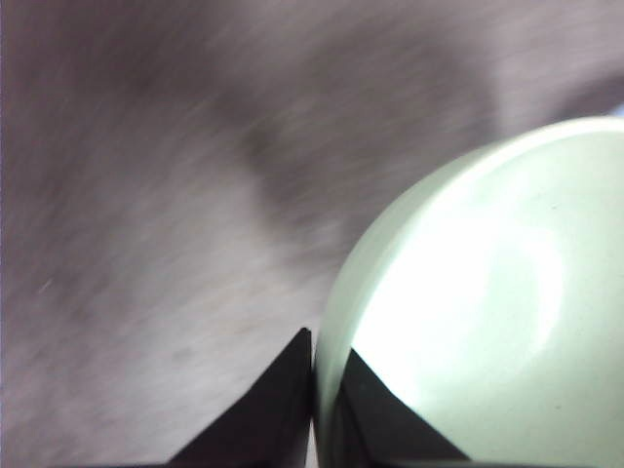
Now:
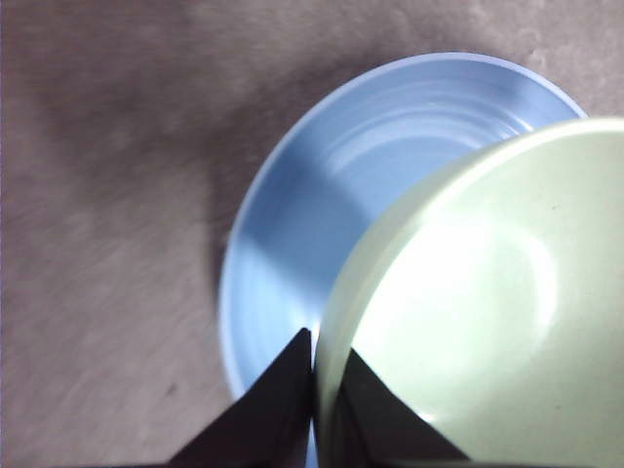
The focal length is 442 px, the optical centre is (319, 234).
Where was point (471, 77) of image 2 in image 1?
out of view
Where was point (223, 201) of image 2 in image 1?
hidden
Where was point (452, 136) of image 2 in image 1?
out of view
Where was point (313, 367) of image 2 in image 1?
on the gripper
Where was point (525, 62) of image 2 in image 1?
out of view
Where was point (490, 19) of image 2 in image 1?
out of view
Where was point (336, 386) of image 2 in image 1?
on the gripper
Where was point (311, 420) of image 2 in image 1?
on the gripper
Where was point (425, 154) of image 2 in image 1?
out of view
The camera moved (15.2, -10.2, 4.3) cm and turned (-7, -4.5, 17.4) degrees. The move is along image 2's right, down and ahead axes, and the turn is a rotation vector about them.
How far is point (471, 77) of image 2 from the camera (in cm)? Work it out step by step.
In image 1: out of view, so can't triangulate
Depth by eye ≈ 19.1 cm
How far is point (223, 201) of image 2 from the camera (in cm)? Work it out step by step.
In image 1: hidden, so can't triangulate
Depth by eye ≈ 18.5 cm
